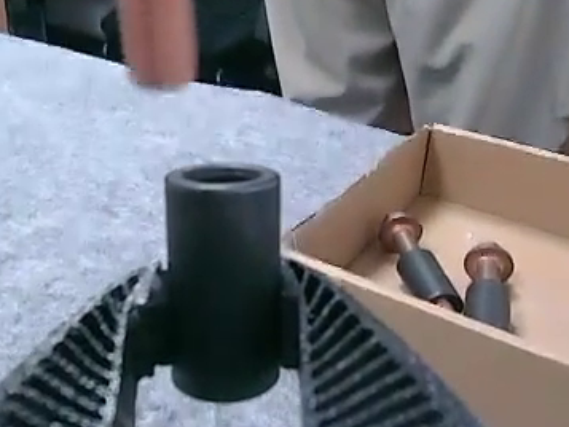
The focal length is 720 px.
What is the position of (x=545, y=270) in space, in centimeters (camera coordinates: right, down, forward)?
(11.9, 2.5, 33.9)

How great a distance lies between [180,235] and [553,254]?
26.9 cm

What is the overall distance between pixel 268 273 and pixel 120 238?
23.3cm

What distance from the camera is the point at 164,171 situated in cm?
40.4

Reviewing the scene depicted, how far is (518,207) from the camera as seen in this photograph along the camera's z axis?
0.367 m

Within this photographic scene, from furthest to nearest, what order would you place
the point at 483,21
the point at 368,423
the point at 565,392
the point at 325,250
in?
the point at 483,21 > the point at 325,250 > the point at 565,392 > the point at 368,423

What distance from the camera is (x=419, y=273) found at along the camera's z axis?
0.308 meters

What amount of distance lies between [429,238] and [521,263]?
0.043 m

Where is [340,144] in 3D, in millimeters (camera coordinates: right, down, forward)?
(34, -43, 446)

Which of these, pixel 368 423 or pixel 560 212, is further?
pixel 560 212

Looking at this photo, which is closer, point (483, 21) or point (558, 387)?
point (558, 387)

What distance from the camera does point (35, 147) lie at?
42.3cm

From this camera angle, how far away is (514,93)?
62.6cm

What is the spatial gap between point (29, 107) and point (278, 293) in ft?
1.292

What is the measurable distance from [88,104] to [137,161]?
93 mm

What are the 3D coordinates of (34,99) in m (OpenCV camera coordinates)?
(-0.171, -0.078, 0.485)

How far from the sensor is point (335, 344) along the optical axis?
110 mm

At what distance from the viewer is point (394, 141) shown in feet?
1.484

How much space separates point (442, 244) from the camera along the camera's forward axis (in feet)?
1.149

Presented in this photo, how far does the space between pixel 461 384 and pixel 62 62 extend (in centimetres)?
41.4

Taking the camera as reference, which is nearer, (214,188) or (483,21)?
(214,188)

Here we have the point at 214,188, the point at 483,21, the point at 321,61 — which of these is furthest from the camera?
the point at 321,61

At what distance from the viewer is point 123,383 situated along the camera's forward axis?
10.2 centimetres
